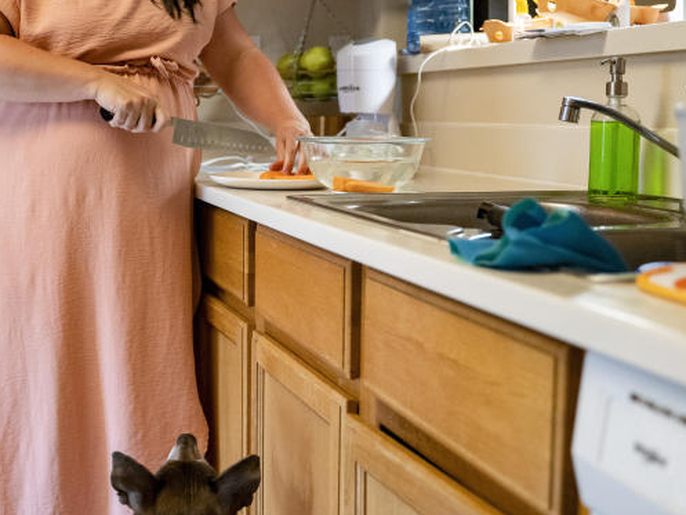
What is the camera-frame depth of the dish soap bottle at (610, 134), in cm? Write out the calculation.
Edge pixels: (617, 57), (613, 196)
Real span across the line of sight ≈ 18.9 cm
Span in pixels = √((617 − 613)² + (196 − 57)²) = 139 px
Focal length ≈ 970 px
Distance = focal length × real span / span in pixels = 970 × 18.9 / 139 = 131.9 cm
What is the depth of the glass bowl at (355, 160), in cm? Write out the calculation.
Edge pixels: (302, 150), (423, 150)
Real span across the line of sight ≈ 18.2 cm
Span in pixels = 423 − 302 = 121 px
Distance = focal length × real span / span in pixels = 970 × 18.2 / 121 = 145.9 cm
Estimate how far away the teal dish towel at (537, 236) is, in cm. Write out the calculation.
Edge pixels: (448, 243), (615, 247)
Real span across the line of sight ≈ 13.1 cm
Span in pixels = √((615 − 448)² + (247 − 243)²) = 167 px
Distance = focal length × real span / span in pixels = 970 × 13.1 / 167 = 76.1 cm
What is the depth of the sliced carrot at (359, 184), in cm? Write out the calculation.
Edge pixels: (332, 183), (394, 189)
Real span across the line of sight ≈ 9.1 cm
Span in pixels = √((394 − 332)² + (189 − 183)²) = 62 px
Distance = focal length × real span / span in pixels = 970 × 9.1 / 62 = 142.4 cm
